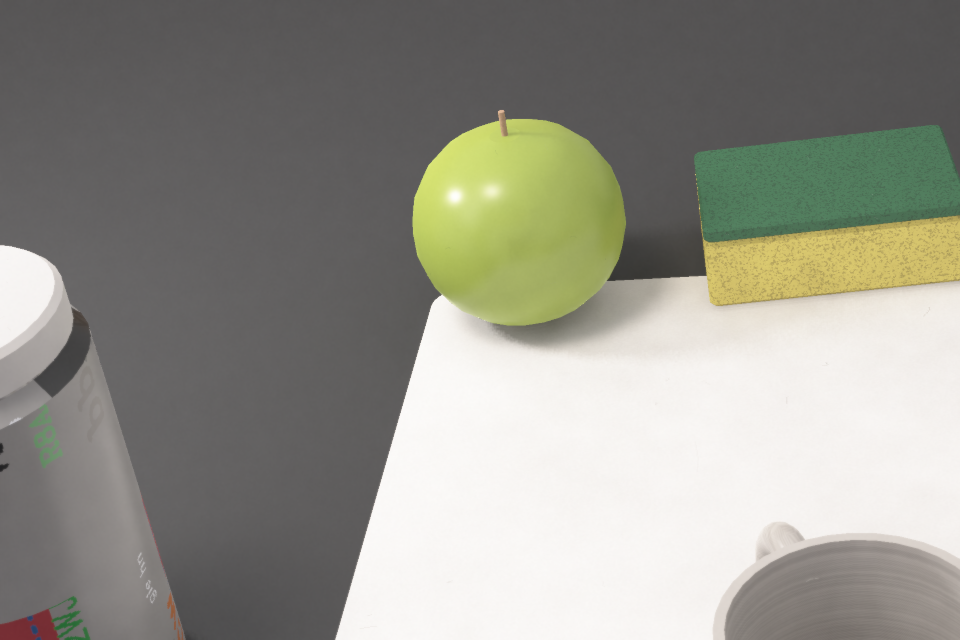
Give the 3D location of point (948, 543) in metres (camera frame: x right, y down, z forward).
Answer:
(0.152, 0.072, 0.626)

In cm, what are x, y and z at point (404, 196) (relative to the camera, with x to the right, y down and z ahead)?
(-3.4, -5.6, 88.2)

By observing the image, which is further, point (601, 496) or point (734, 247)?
point (734, 247)

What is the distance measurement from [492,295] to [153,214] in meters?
0.233

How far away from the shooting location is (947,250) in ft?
2.438

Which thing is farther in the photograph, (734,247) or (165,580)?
(734,247)

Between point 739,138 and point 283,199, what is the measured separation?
21.2 cm

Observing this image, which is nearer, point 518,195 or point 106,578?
point 106,578

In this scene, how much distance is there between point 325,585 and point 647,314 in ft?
0.609

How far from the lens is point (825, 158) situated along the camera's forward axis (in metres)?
0.776

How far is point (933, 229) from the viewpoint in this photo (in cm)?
73.8

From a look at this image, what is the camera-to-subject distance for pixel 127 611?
586 millimetres

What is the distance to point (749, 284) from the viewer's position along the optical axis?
755 millimetres

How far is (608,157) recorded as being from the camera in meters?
0.884

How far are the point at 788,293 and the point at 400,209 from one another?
0.199 metres

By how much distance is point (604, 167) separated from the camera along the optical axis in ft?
2.456

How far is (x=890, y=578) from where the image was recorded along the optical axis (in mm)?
517
